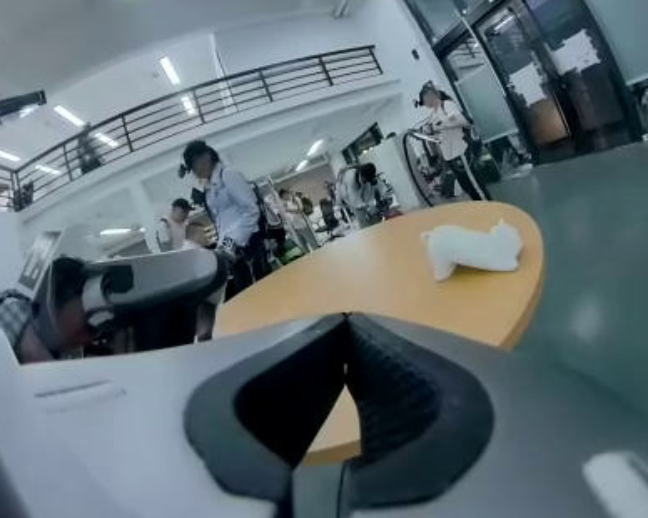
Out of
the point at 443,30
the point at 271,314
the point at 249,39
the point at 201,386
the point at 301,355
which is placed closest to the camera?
the point at 201,386

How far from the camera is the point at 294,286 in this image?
0.775 meters

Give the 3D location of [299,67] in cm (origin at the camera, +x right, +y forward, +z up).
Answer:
(-48.7, 340.2, 312.5)

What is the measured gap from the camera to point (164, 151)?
310.4cm

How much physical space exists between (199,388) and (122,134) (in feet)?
15.415

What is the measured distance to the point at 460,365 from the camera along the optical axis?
0.070 meters

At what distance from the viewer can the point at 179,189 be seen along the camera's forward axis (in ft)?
12.155

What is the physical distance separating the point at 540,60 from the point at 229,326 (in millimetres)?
3906

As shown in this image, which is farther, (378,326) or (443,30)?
(443,30)

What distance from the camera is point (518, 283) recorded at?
0.274 meters

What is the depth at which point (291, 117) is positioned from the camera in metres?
3.469

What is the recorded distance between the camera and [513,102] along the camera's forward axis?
240.6 centimetres

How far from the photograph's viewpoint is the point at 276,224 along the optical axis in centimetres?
164.6

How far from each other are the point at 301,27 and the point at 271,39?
65.2 cm

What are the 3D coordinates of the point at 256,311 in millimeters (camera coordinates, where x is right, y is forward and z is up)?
(-188, 719, -150)

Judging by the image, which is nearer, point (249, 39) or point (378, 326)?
point (378, 326)

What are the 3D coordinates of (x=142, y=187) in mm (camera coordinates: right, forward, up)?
(-2660, 3201, 880)

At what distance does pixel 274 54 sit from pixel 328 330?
4.754 meters

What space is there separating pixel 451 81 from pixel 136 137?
516.1 centimetres

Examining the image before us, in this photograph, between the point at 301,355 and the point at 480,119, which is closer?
the point at 301,355

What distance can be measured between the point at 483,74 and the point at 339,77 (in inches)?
94.54

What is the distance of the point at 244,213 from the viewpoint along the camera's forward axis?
1467 millimetres

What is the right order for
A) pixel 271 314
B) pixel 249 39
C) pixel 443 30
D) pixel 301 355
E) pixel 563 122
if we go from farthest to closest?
pixel 249 39 → pixel 443 30 → pixel 563 122 → pixel 271 314 → pixel 301 355
